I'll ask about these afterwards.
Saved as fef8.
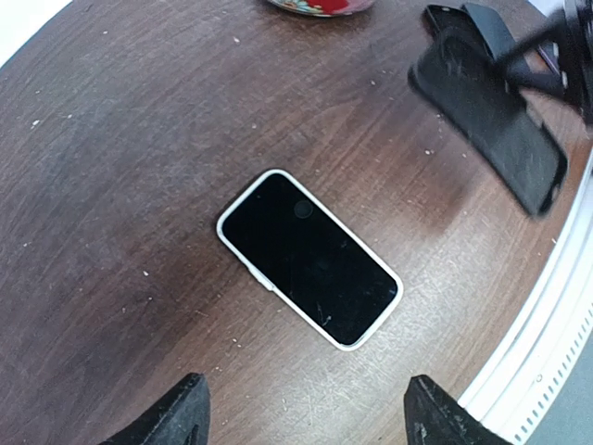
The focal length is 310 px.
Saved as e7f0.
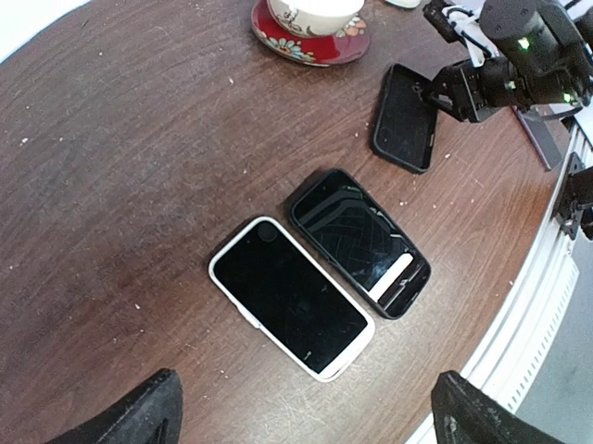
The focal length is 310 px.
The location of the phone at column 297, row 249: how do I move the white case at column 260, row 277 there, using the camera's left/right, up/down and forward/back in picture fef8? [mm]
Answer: 29 mm to the right, 21 mm up, 5 mm forward
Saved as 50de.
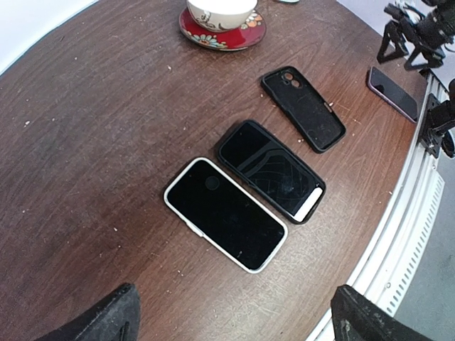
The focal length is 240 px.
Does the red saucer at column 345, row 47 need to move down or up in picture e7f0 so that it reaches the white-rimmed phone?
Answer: down
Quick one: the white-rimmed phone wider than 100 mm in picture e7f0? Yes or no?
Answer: no
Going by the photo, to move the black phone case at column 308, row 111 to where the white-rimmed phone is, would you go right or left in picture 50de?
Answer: left
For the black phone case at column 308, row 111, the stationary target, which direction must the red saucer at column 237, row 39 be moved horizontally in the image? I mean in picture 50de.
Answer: right
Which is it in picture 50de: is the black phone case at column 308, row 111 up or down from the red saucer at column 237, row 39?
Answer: down
